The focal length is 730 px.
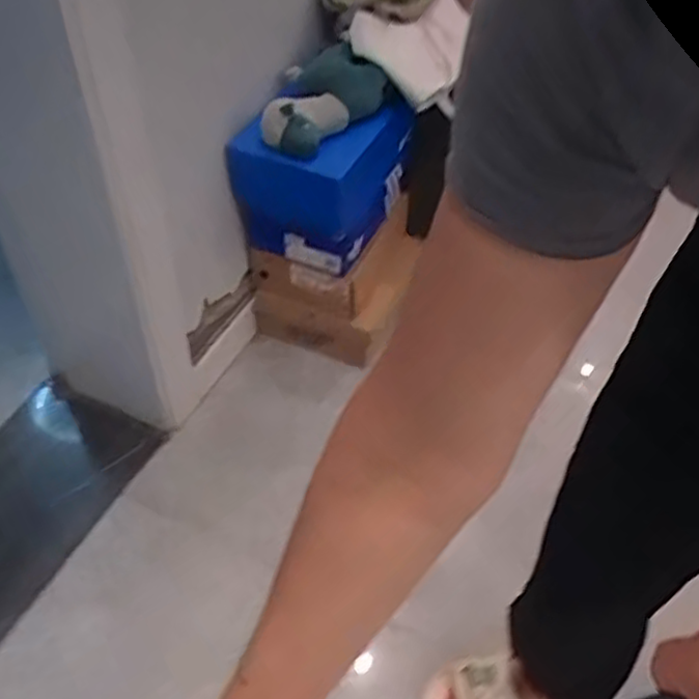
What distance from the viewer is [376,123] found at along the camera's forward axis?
1.186 meters

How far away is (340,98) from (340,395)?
522 millimetres

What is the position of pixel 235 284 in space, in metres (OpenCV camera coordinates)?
(-0.209, -0.119, 1.346)

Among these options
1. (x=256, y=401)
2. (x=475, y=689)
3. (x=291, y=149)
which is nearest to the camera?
(x=475, y=689)

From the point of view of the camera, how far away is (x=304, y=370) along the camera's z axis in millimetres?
1376

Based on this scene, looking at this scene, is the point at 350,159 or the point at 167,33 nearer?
the point at 167,33

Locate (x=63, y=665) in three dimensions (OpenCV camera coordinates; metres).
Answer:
(-0.400, 0.442, 1.024)

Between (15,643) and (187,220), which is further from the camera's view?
(187,220)

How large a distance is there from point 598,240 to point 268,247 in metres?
1.080

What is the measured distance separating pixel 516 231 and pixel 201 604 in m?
0.997

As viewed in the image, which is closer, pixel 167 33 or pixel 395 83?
pixel 167 33

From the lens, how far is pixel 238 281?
1348mm

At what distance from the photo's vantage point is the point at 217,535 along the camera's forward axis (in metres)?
1.187

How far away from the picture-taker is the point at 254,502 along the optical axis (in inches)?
48.39

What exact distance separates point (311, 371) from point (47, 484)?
49.8 cm

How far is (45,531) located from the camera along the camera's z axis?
1175mm

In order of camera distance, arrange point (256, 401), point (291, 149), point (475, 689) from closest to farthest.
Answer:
point (475, 689)
point (291, 149)
point (256, 401)

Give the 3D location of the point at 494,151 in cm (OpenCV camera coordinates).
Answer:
(5.1, -7.0, 26.0)

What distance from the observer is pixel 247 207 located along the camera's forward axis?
1262 millimetres

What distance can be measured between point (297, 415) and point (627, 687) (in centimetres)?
68.8

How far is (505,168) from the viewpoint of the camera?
10.25 inches

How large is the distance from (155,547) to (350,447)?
2.952 feet

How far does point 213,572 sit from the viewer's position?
1.150 meters
